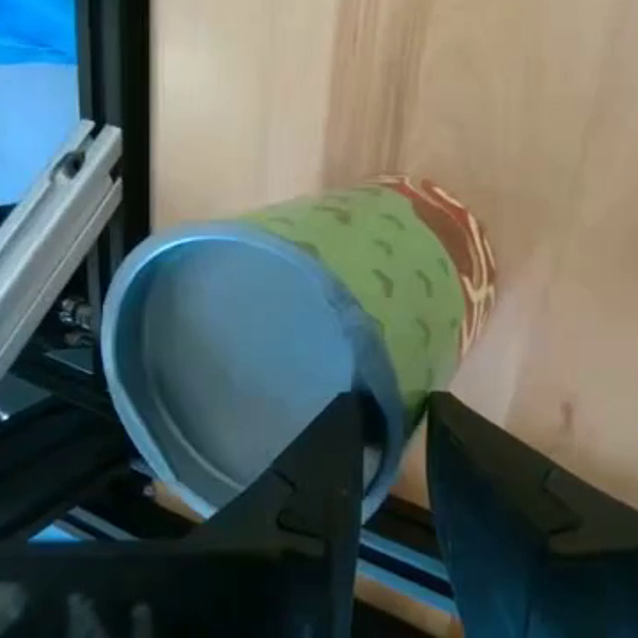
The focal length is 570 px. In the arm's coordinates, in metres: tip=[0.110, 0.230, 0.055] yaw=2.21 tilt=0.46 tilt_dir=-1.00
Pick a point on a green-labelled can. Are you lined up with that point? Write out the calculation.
Green-labelled can: at (298, 346)
Spot straight below the gripper: (472, 324)
Gap right in the picture ≈ -0.018 m
Gap up in the picture ≈ 0.012 m (measured parallel to the ground, though from here the point appears below the landing spot)
Picture right, in the arm's axes = (cos(yaw), sin(yaw)) = (cos(2.21), sin(2.21)) = (-0.597, 0.803)
Picture up, in the arm's axes = (-sin(yaw), cos(yaw)) = (-0.803, -0.597)
Move = gap right × picture right + gap up × picture up = -0.018 × (-0.597, 0.803) + 0.012 × (-0.803, -0.597) = (0.001, -0.022) m
Goal = tip + move = (0.110, 0.230) + (0.001, -0.022) = (0.111, 0.208) m
Distance to move = √(0.001² + (-0.022)²) = 0.022 m
Lined up (within 0.02 m)? 0.022 ≥ 0.02, so no
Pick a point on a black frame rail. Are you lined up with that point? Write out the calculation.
Black frame rail: at (114, 133)
Spot straight below the gripper: (472, 324)
Gap right in the picture ≈ -0.135 m
Gap up in the picture ≈ 0.048 m
Picture right, in the arm's axes = (cos(yaw), sin(yaw)) = (cos(2.21), sin(2.21)) = (-0.597, 0.803)
Picture up, in the arm's axes = (-sin(yaw), cos(yaw)) = (-0.803, -0.597)
Move = gap right × picture right + gap up × picture up = -0.135 × (-0.597, 0.803) + 0.048 × (-0.803, -0.597) = (0.042, -0.137) m
Goal = tip + move = (0.110, 0.230) + (0.042, -0.137) = (0.152, 0.093) m
Distance to move = √(0.042² + (-0.137)²) = 0.143 m
Lined up (within 0.02 m)? 0.143 ≥ 0.02, so no
